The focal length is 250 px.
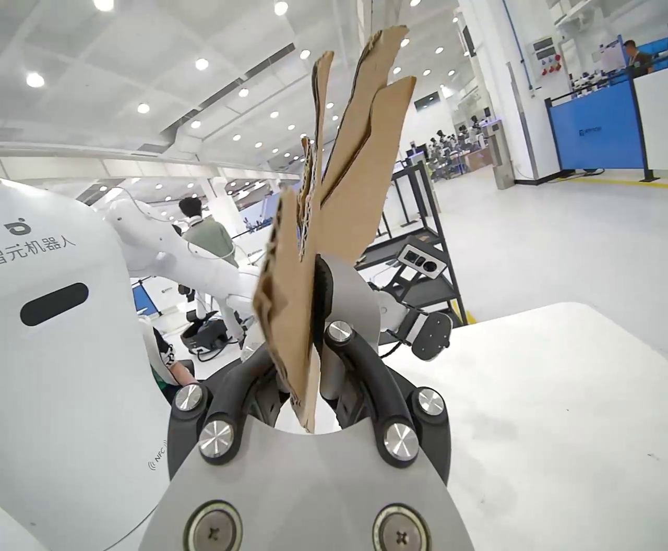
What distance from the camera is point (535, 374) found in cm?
42.8

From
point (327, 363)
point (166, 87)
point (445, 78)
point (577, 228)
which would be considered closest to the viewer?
point (327, 363)

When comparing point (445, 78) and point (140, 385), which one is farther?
point (445, 78)

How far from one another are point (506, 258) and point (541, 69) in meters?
3.011

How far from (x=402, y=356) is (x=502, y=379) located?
231mm

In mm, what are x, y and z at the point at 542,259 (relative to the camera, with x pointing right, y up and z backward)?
(1756, 45, -1881)

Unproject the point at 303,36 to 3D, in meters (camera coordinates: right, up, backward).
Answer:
(-0.265, 3.354, -3.505)

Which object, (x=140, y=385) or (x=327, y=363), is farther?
(x=140, y=385)

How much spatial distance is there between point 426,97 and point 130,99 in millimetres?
5543

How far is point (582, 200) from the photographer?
2.431 meters

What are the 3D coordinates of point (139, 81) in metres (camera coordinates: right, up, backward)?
(-2.325, 2.346, -3.032)

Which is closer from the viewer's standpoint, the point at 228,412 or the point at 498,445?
the point at 228,412

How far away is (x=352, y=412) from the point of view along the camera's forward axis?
8.1 cm

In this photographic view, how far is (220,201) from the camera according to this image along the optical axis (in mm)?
5484

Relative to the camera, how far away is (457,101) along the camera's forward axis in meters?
5.171

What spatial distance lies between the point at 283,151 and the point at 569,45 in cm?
534.6

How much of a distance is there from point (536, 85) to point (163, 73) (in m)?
4.983

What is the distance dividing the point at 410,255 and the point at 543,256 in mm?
2282

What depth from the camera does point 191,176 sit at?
5.043 meters

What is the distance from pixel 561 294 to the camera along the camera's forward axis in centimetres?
147.1

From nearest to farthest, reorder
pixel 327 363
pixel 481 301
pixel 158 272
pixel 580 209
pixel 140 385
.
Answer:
1. pixel 327 363
2. pixel 140 385
3. pixel 158 272
4. pixel 481 301
5. pixel 580 209

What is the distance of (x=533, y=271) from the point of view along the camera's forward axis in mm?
1811

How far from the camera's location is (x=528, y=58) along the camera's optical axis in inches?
117.95
